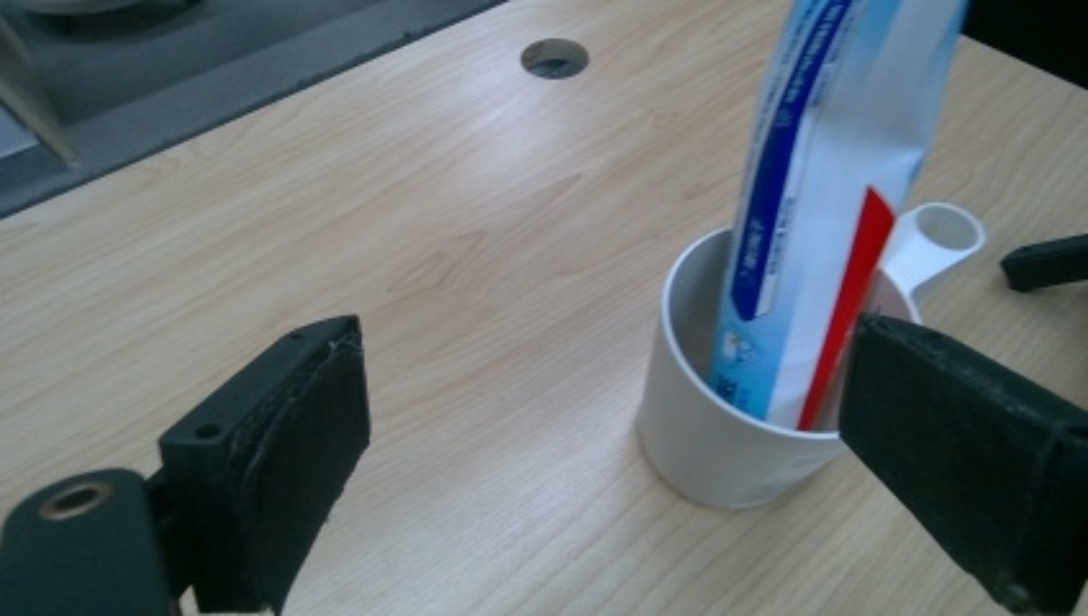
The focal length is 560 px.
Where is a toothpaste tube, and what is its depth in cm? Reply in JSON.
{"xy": [863, 57], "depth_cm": 12.8}
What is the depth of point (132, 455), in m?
0.25
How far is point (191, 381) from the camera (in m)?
0.27
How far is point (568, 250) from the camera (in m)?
0.30
